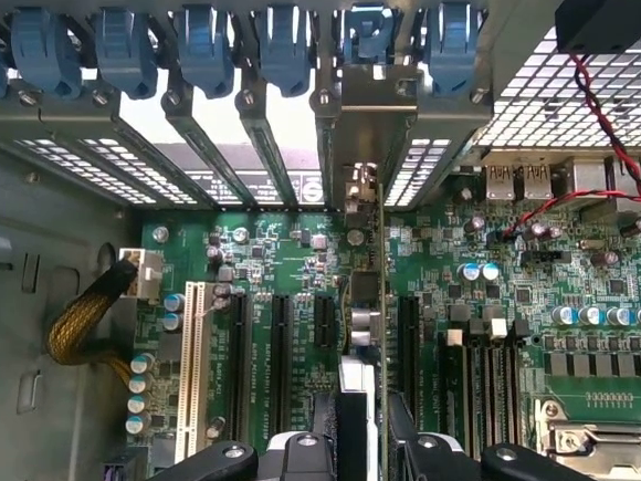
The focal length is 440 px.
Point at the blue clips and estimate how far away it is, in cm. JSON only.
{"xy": [285, 42], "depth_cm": 10.2}
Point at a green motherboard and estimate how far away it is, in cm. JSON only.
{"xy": [292, 248], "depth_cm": 22.2}
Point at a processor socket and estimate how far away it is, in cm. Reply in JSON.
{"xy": [609, 445], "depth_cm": 19.8}
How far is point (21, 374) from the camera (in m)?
0.152
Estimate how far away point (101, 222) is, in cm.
20.1
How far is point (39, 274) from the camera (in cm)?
16.1
